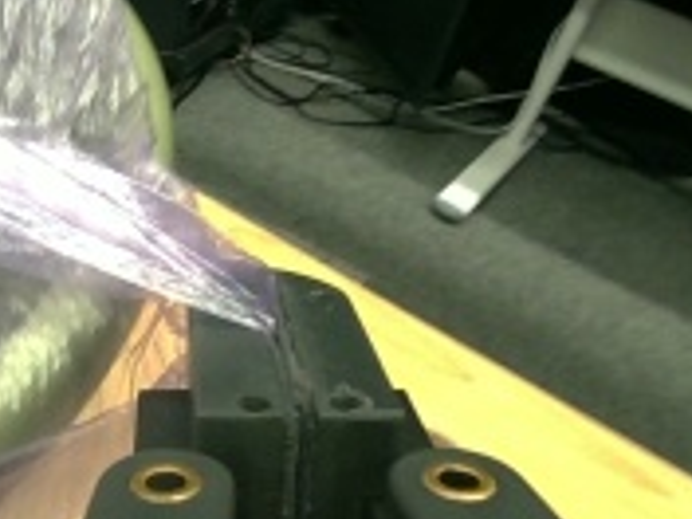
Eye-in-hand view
Estimate depth: the spot at pixel (273, 485). (Unit: m) Format: JSON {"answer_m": 0.08}
Estimate depth: the spot at pixel (363, 171). (Unit: m) Format: JSON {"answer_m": 1.73}
Estimate depth: the spot at pixel (296, 226). (Unit: m) Format: JSON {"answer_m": 1.54}
Estimate depth: the spot at pixel (501, 143). (Unit: m) Format: JSON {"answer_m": 1.89}
Estimate depth: the spot at pixel (517, 517). (Unit: m) Format: JSON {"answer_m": 0.07}
Estimate depth: the spot at pixel (465, 320). (Unit: m) Format: JSON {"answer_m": 1.48}
